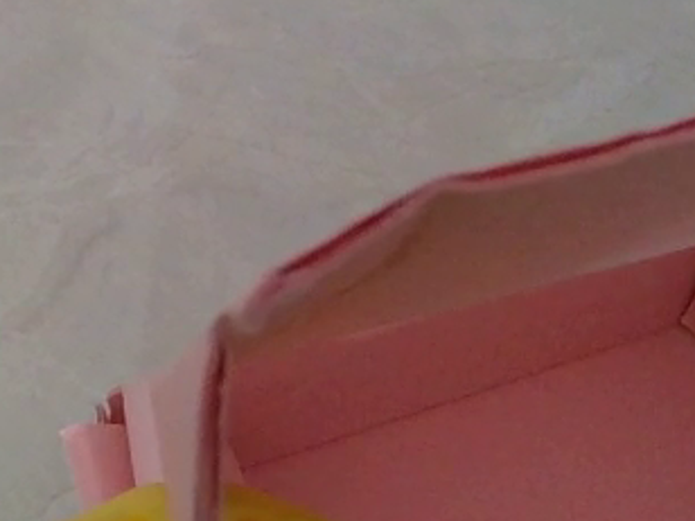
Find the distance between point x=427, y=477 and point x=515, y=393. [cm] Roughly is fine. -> 3 cm
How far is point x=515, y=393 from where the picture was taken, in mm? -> 236 mm
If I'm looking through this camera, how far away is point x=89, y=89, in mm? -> 265 mm
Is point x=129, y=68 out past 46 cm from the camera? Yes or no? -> no
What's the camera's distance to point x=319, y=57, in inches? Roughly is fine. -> 11 in
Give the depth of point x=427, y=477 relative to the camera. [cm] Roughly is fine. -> 22 cm
